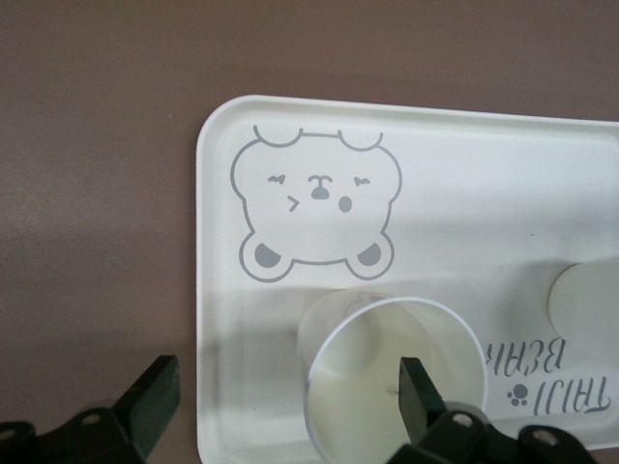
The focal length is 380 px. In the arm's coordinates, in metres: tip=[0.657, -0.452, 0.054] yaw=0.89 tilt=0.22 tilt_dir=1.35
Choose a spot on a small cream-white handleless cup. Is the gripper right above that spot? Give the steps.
Small cream-white handleless cup: at (355, 333)
Spot straight below the gripper: (276, 344)
Error right in the image ≈ 0.047 m
Error up in the image ≈ 0.004 m
Image right, in the arm's axes = (cos(yaw), sin(yaw)) = (cos(0.89), sin(0.89)) = (0.629, 0.777)
Image up, in the arm's axes = (-sin(yaw), cos(yaw)) = (-0.777, 0.629)
Move = error right × image right + error up × image up = 0.047 × (0.629, 0.777) + 0.004 × (-0.777, 0.629) = (0.026, 0.039) m
New position = tip + move = (0.657, -0.452) + (0.026, 0.039) = (0.683, -0.413) m
Distance to move = √(0.026² + 0.039²) = 0.047 m
Lined up (within 0.02 m)? 0.047 ≥ 0.02, so no
